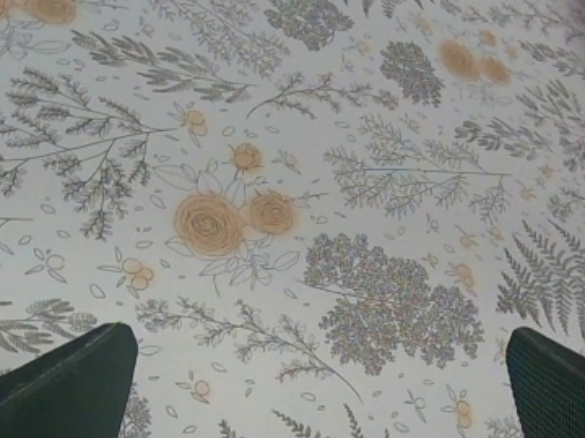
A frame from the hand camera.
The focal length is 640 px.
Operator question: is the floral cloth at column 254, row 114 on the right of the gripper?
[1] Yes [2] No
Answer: [2]
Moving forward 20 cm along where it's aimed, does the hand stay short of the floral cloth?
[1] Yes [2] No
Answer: [1]
